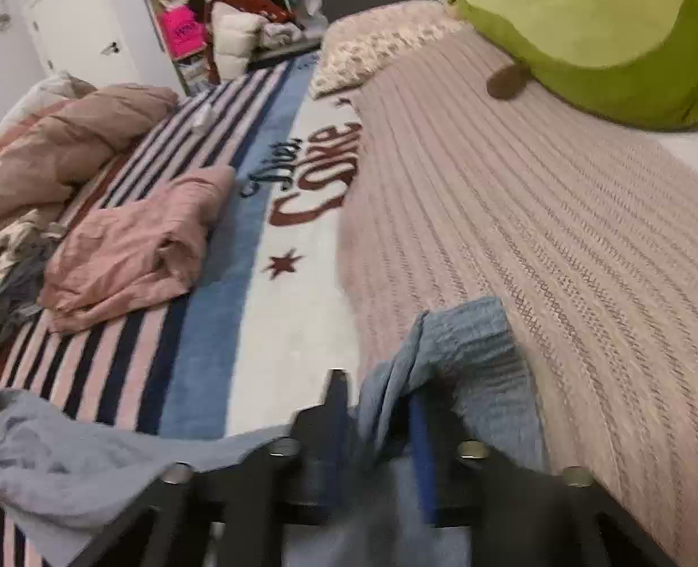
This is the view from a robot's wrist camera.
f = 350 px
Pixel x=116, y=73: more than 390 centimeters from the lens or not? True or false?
false
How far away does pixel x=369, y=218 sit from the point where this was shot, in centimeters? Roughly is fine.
about 26 centimeters
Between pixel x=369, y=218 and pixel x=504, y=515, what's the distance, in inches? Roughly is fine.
about 9 inches
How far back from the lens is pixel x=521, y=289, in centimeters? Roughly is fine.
about 14 centimeters
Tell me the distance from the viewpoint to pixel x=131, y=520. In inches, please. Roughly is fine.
about 2 inches
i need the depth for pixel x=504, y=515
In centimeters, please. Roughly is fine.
about 5 centimeters
